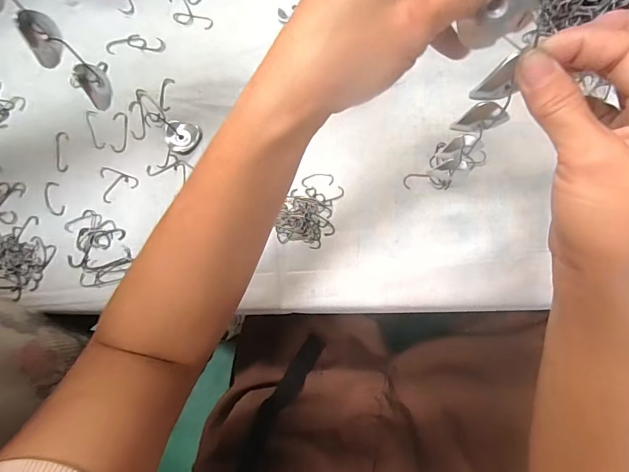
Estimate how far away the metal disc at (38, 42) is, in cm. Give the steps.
Opposite edges: (22, 9), (57, 65)
Actual size ≈ 4.7 cm
Apparent size = √((57 − 22)² + (65 − 9)²) = 66 px
Focal length ≈ 390 px
Depth = focal length × actual size / apparent size = 390 × 4.7 / 66 = 27.8 cm
